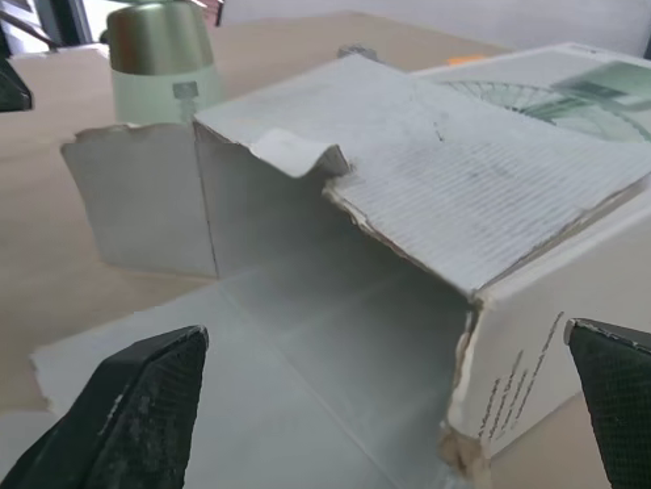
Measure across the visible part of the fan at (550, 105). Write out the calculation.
Actual span ≈ 8.3 cm
Opposite edges: (466, 81), (648, 133)
Apparent span = √((648 - 466)² + (133 - 81)²) = 189 px
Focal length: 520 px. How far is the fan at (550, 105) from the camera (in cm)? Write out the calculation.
Depth = focal length · actual span / apparent span = 520 · 8.3 / 189 = 22.8 cm
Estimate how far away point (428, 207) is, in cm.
14.4
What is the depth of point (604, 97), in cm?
22.7
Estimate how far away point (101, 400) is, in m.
0.067
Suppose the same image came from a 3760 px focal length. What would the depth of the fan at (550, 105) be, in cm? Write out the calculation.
Depth = focal length · actual span / apparent span = 3760 · 8.3 / 189 = 165.1 cm
